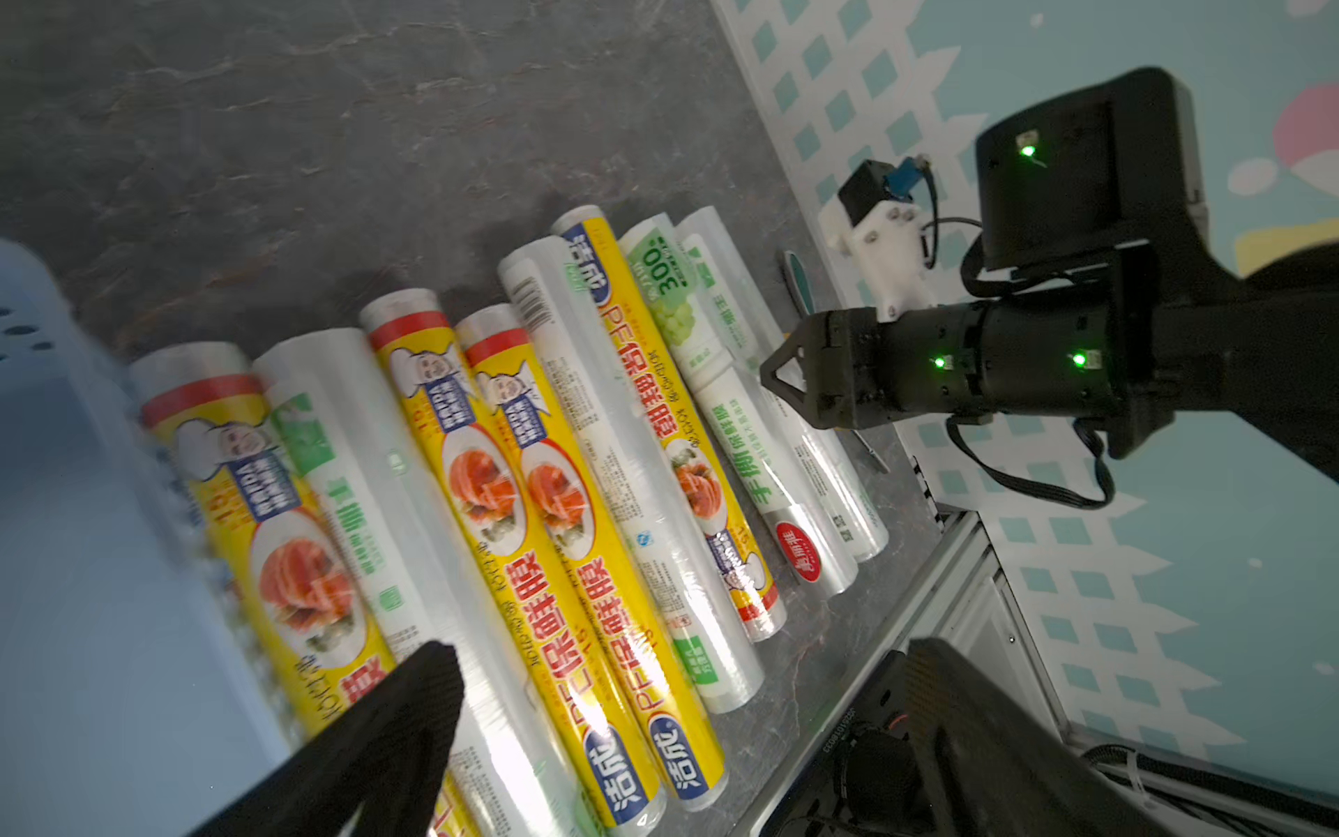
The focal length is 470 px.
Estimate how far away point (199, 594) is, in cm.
18.6
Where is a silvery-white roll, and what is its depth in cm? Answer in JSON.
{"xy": [337, 411], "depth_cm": 21.7}
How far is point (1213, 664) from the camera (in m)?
0.443
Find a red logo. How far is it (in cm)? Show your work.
Pixel: (797, 547)
Opposite edges: (781, 522), (818, 578)
Apparent size = sqrt((818 - 781)^2 + (578 - 522)^2) = 67 px
Real size: about 5.1 cm
Depth = focal length * real size / apparent size = 470 * 5.1 / 67 = 35.8 cm
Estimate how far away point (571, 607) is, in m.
0.261
